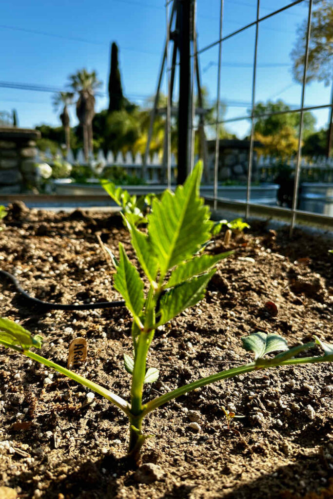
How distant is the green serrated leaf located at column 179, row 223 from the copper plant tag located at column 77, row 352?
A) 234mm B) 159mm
B

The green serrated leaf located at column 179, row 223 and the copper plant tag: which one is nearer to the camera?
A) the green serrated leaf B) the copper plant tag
A

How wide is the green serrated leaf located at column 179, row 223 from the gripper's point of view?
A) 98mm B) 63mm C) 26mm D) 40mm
D

